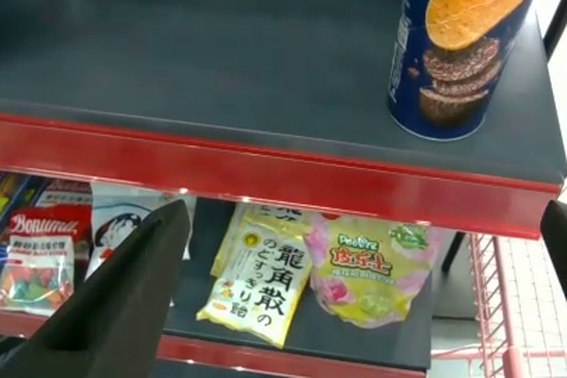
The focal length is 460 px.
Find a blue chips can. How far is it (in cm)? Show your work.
Position in the image: (455, 51)
Endpoints: (395, 43), (504, 63)
Size in the image = √((504 − 395)² + (63 − 43)²) = 111 px
True size ≈ 6.2 cm
Distance = focal length × true size ÷ size in the image = 460 × 6.2 ÷ 111 = 25.7 cm
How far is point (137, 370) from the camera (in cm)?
9.2
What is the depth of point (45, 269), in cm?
67.0
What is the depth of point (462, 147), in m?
0.290
